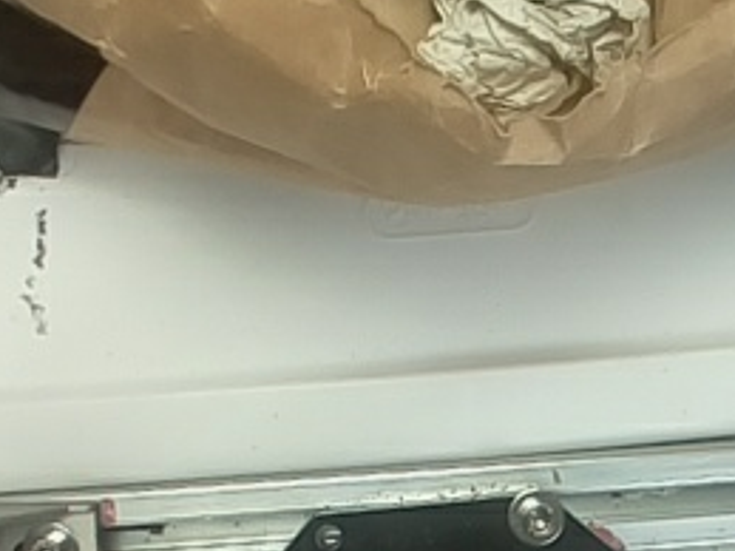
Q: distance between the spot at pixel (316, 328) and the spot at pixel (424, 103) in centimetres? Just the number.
13.5
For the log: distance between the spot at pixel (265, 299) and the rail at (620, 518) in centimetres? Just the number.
12.3
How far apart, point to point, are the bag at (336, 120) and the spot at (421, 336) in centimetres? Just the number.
12.2
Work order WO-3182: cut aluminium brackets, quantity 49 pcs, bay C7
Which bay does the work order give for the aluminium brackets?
Bay C7
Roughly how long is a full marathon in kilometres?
A full marathon is about 42.2 kilometres long.
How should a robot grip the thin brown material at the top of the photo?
Gently, to avoid tearing it
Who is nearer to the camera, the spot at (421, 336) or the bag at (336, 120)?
bag
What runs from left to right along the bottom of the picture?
It is a silvery metal rail.
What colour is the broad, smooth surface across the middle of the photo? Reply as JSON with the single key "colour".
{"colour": "white"}
